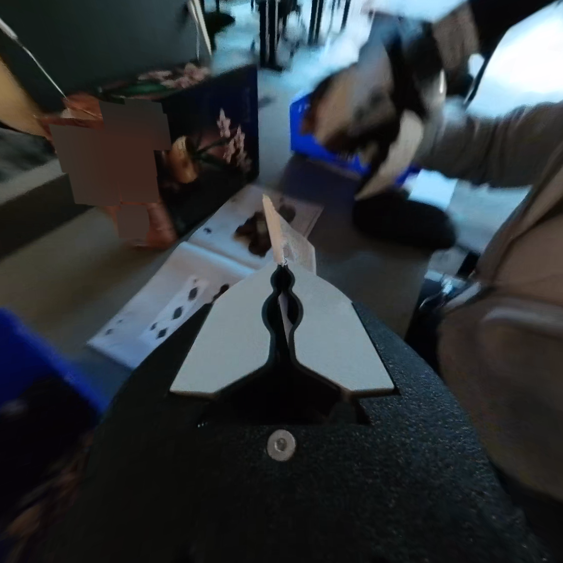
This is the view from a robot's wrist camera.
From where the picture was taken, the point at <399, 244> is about 42.1 centimeters away.
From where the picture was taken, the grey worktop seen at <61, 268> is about 35.5 centimeters away.
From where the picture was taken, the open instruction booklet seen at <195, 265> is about 36.5 centimeters away.
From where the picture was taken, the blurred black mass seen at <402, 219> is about 43.3 centimeters away.
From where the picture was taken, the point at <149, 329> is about 31.0 centimeters away.
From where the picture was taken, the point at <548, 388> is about 21.4 centimeters away.
